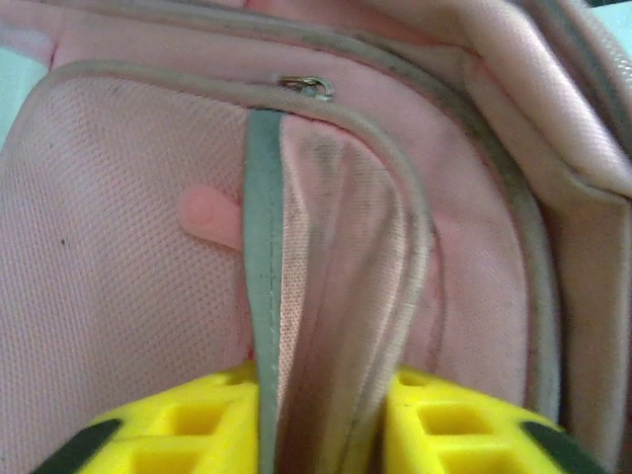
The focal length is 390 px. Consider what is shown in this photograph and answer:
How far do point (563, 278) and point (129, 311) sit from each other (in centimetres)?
10.7

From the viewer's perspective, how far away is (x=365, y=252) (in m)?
0.085

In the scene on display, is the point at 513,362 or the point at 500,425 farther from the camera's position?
the point at 513,362

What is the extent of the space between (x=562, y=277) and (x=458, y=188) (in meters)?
0.031

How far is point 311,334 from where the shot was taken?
88 millimetres

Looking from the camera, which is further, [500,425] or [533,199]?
[533,199]

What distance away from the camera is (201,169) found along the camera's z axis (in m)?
0.104

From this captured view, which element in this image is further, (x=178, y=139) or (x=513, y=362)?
(x=178, y=139)

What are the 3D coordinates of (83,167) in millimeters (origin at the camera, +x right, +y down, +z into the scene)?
(-68, -21, 114)

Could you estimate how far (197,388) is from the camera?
7.6cm

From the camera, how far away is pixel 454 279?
0.302ft

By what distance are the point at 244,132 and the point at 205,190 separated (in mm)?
18

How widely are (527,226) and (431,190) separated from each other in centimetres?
2.3

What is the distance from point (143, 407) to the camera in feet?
0.224

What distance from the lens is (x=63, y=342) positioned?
10.8 centimetres

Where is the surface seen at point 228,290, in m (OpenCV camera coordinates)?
(-0.021, 0.013, 0.098)

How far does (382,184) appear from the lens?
0.087 meters
